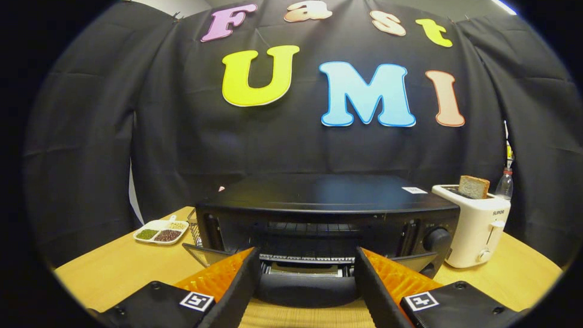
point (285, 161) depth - 67.5 centimeters.
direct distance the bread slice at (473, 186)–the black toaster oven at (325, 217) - 37.7 centimeters.
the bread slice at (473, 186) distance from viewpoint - 28.7 centimeters.
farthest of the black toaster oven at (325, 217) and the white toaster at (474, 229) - The white toaster.
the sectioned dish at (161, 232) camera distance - 39.3 centimeters.
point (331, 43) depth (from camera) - 66.0 centimeters.
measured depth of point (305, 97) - 66.6 centimeters.
